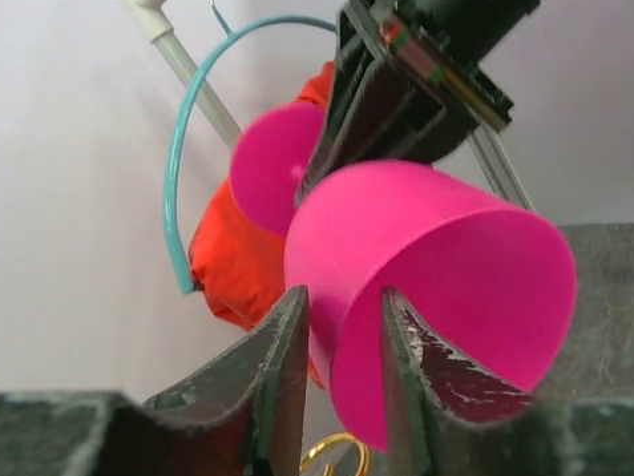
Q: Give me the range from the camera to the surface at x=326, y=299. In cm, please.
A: 15.0
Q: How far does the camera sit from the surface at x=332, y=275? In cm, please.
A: 15.3
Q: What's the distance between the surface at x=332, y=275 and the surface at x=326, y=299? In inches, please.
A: 0.3
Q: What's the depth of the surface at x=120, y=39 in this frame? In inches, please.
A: 20.9
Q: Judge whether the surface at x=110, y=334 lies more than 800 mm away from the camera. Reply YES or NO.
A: NO
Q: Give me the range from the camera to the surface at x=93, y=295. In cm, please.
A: 51.6
